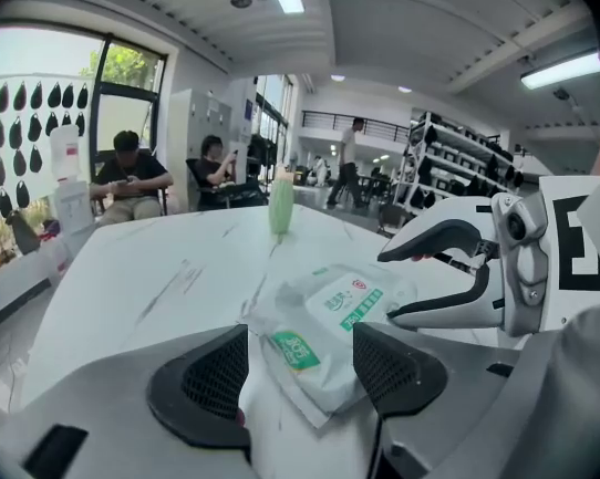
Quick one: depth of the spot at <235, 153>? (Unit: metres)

Maybe 1.677 m.

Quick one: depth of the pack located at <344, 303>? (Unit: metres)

Maybe 0.156 m.

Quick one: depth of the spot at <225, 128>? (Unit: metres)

Maybe 2.196 m.

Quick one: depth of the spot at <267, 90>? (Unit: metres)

Maybe 3.869 m.

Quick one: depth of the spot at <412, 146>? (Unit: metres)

Maybe 2.146 m.

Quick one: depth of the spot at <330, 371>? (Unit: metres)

Maybe 0.092 m.

